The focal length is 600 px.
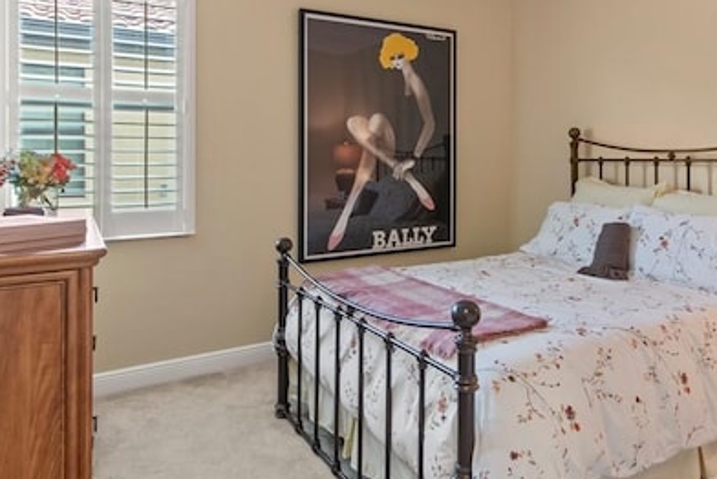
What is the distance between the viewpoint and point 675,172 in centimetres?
337

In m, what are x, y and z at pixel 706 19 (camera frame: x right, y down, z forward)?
(1.97, -1.24, 3.13)

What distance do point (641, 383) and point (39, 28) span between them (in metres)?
3.22

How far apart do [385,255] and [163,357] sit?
1.53 meters

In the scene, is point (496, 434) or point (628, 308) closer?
point (496, 434)

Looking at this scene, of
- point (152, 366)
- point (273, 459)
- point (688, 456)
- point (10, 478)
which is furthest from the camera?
point (152, 366)

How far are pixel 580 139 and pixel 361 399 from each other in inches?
103

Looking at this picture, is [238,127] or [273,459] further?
[238,127]

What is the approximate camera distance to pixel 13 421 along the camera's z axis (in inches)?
61.9

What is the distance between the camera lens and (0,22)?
3.06 meters

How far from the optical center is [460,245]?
4.48 metres

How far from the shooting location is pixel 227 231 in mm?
3676

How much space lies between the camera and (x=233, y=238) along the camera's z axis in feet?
12.1

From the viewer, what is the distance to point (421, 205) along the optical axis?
14.0ft

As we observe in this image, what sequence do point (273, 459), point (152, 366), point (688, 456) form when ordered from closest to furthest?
point (688, 456) < point (273, 459) < point (152, 366)

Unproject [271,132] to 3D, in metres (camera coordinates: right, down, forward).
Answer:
(-0.53, -0.67, 3.74)

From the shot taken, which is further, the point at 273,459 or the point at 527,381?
the point at 273,459

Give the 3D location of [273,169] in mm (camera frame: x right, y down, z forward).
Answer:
(-517, -445, 3765)

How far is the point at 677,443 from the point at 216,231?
2.65m

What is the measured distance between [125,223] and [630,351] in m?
2.66

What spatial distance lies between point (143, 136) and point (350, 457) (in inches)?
81.7

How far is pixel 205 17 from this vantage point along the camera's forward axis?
3491mm

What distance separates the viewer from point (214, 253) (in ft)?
12.0
